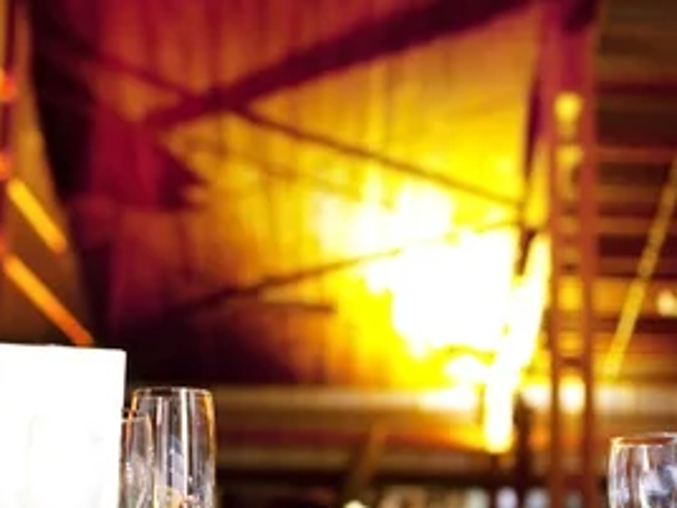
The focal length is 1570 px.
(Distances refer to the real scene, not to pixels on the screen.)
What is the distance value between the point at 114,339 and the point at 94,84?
5.55 feet

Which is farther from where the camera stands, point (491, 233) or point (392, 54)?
point (491, 233)

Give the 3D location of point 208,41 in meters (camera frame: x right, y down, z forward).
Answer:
(-0.51, -0.83, 6.16)

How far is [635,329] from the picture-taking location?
1006 centimetres

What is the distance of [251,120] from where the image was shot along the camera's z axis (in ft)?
22.0

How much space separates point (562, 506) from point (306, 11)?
219 centimetres

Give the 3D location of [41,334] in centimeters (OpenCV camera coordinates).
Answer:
(-129, 35, 679)

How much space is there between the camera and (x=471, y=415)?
9.87 m

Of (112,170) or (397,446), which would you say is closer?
(112,170)

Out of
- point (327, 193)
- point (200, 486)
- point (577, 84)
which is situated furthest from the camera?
point (327, 193)

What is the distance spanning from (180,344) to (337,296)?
0.89 meters

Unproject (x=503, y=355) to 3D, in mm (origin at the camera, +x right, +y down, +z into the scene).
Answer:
(920, 563, 8721)

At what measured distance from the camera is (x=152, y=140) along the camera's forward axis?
6.87 meters

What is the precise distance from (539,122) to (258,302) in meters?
2.17

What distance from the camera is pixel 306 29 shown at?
6.10 meters

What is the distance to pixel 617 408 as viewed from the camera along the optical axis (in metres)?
10.8

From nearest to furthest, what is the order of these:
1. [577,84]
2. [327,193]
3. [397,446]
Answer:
1. [577,84]
2. [327,193]
3. [397,446]

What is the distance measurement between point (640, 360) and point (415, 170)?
3857 mm

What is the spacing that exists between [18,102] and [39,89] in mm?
123

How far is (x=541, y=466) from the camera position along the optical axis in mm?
9612

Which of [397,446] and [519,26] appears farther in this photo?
[397,446]

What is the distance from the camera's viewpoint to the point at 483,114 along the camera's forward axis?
22.4 feet

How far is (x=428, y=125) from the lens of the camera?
6860 millimetres
